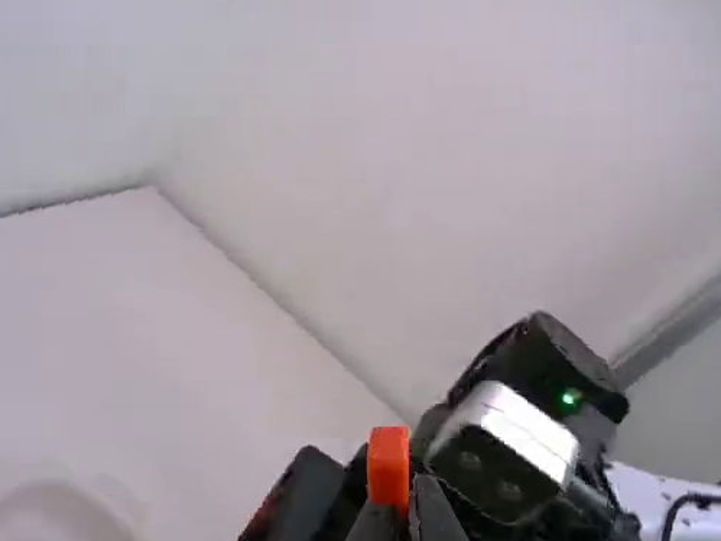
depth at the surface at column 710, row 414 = 87 centimetres
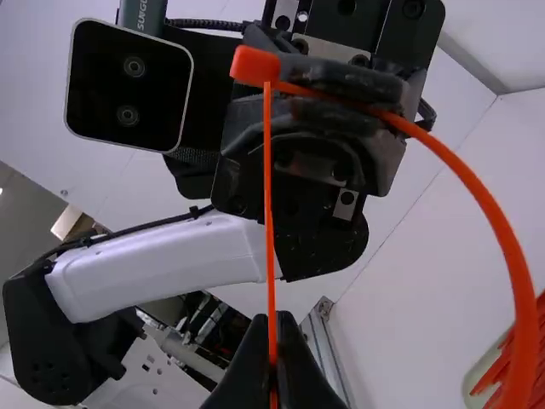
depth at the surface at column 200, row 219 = 26 centimetres
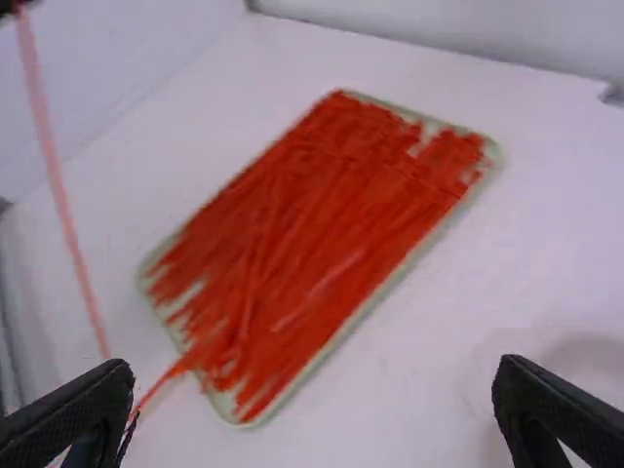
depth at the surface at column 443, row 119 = 43 centimetres
